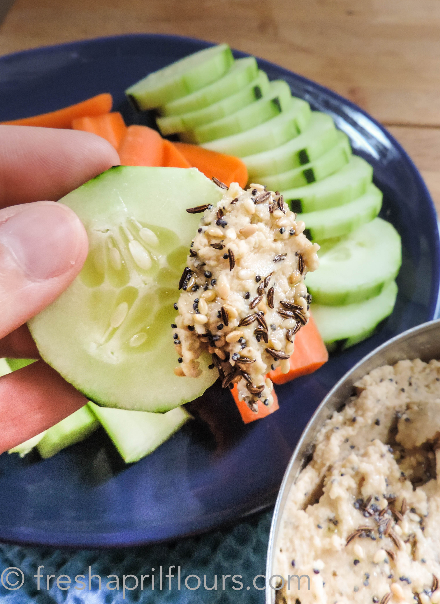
the round cucumber slice @ (128,289) z-depth:
0.129 metres
the point at (140,488) depth (from camera):
0.165 metres
distance the hummus @ (244,290) to the round cucumber slice @ (128,289):
0.029 metres
depth at the hummus @ (244,290):
0.116 metres
Euclidean the point at (405,368)–the point at (140,488):
0.082 metres
